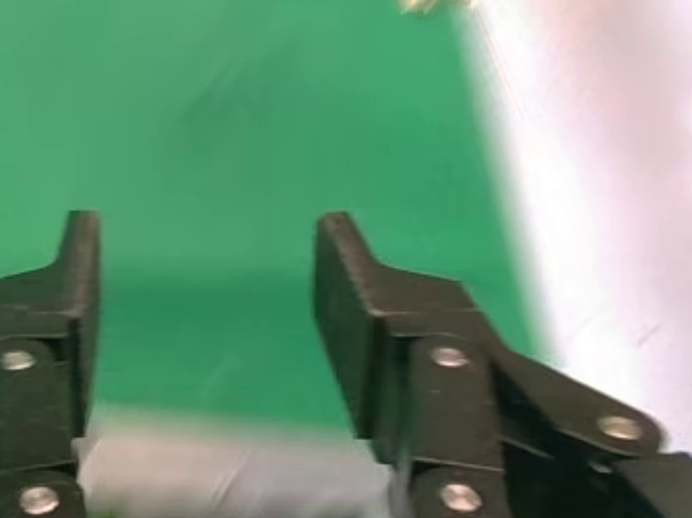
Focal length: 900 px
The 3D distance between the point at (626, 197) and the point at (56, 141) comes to 18 centimeters.
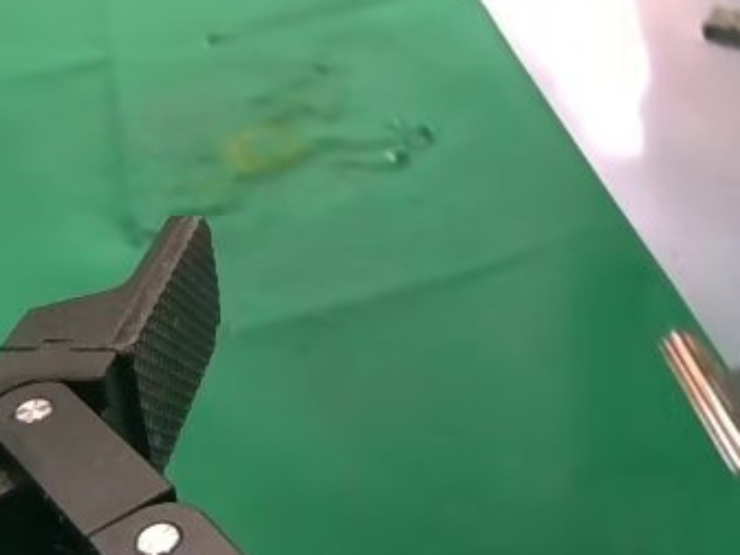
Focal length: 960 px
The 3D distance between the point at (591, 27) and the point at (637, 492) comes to 31 centimeters.
